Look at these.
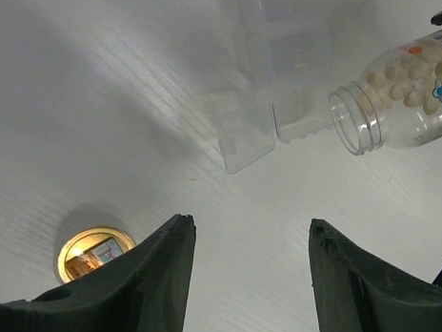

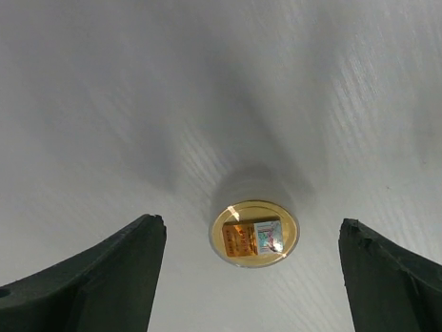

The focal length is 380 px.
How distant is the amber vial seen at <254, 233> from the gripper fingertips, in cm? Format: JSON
{"estimate_cm": 1.0}
